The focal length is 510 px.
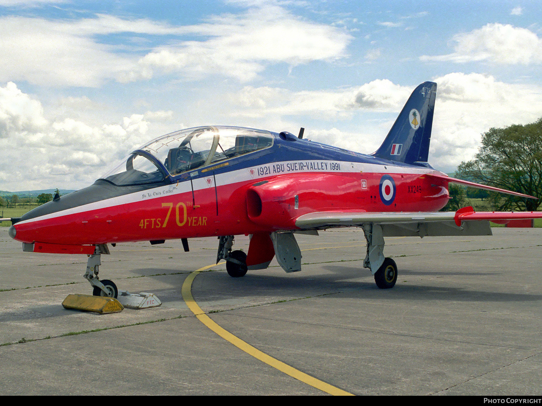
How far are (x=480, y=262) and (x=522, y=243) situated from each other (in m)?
8.46

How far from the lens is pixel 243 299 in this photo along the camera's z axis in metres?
8.93

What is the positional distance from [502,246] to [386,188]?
10556 millimetres

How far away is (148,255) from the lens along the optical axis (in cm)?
1764

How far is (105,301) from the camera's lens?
770 cm

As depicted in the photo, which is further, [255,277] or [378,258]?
[255,277]

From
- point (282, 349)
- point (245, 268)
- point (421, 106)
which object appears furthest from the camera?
point (421, 106)

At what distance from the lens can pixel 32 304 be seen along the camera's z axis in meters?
8.50

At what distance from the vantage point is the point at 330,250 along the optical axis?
19233 millimetres

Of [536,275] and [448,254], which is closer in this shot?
[536,275]

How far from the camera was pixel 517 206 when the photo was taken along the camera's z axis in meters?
55.4

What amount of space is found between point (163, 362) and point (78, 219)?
3343 mm

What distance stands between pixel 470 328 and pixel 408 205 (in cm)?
644

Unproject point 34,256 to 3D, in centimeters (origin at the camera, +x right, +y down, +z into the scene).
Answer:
(-797, 180, 1711)

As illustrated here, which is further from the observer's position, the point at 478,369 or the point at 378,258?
the point at 378,258

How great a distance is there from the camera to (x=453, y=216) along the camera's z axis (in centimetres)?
922

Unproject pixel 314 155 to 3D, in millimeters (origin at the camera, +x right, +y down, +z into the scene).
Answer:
(937, -1028, 10946)

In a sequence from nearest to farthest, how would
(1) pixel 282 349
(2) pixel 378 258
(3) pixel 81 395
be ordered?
(3) pixel 81 395, (1) pixel 282 349, (2) pixel 378 258

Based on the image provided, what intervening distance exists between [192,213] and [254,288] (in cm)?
238

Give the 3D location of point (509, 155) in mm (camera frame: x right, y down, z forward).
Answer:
(25902, -5120, 54772)

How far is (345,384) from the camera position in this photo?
439cm

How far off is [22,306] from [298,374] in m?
5.65

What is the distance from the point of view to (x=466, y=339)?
19.5 ft
